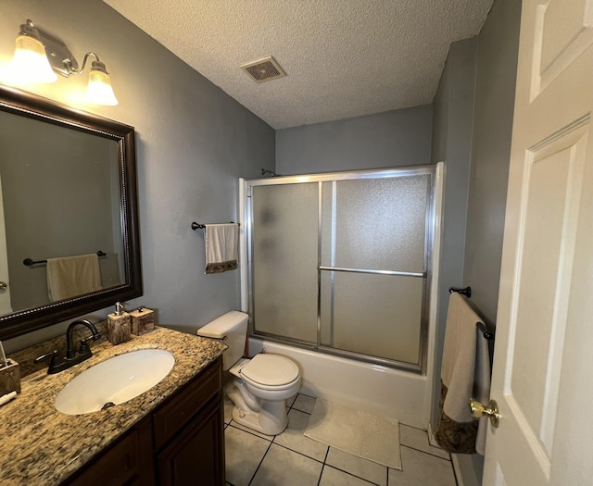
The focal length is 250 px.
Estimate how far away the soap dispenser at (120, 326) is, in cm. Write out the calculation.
Endpoints: (117, 301), (119, 344)
Actual span ≈ 20.2 cm
Span in the image = sqrt((119 - 117)^2 + (344 - 301)^2) = 43 px
Distance = focal length * actual span / span in the image = 250 * 20.2 / 43 = 117.4 cm
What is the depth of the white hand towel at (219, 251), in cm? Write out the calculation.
Endpoints: (222, 223), (222, 272)
Actual span ≈ 38.4 cm
Span in the image = 272 - 223 = 49 px
Distance = focal length * actual span / span in the image = 250 * 38.4 / 49 = 195.9 cm
